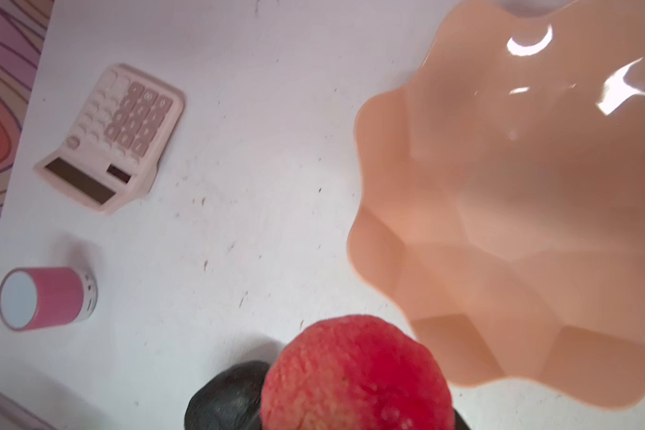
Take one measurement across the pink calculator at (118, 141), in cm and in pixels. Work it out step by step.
Actual size ~ 14.7 cm
Opposite edges: (76, 200), (161, 83)
Apparent size = sqrt((161 - 76)**2 + (200 - 83)**2) = 145 px
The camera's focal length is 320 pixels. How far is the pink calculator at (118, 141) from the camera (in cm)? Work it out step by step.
Distance from the camera = focal length * actual size / apparent size = 320 * 14.7 / 145 = 32.4 cm
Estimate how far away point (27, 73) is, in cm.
46.0
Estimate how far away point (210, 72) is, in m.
0.35
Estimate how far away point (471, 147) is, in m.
0.26
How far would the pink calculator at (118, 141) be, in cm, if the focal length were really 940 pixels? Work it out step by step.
Distance from the camera = focal length * actual size / apparent size = 940 * 14.7 / 145 = 95.3 cm
